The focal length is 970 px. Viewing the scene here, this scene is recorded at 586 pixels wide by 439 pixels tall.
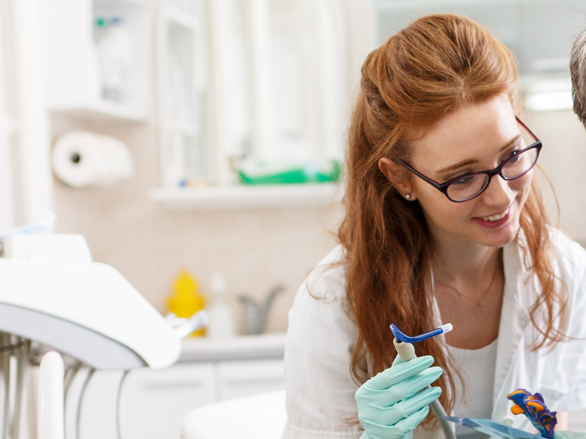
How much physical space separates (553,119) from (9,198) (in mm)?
1640

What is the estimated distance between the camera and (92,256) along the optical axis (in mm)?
3476

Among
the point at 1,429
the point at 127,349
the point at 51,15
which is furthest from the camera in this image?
the point at 51,15

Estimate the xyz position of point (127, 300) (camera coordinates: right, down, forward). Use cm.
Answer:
(-19, 10, 123)

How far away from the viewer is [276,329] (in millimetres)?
3221

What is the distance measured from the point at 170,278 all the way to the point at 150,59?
72cm

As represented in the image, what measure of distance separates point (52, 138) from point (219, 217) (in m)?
0.56

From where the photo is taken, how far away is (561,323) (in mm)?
1396

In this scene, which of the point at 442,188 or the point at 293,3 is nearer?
the point at 442,188

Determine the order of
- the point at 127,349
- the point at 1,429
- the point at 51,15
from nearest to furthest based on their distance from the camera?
the point at 127,349 → the point at 1,429 → the point at 51,15

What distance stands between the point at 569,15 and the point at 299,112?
92cm

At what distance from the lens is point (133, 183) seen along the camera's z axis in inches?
133

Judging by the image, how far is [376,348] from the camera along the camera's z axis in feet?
4.28

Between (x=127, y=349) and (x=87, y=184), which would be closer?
(x=127, y=349)

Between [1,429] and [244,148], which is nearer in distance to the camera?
[1,429]

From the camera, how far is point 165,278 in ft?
11.0

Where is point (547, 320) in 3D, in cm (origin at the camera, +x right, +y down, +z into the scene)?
(37, 15, 138)

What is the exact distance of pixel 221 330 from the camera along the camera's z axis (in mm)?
3102

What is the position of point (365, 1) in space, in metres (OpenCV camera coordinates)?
(0.24, -0.71, 3.19)

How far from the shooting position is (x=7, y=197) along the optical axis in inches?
115

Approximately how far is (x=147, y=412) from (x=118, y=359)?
164 centimetres

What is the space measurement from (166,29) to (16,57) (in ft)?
1.65

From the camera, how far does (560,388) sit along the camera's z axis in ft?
4.68
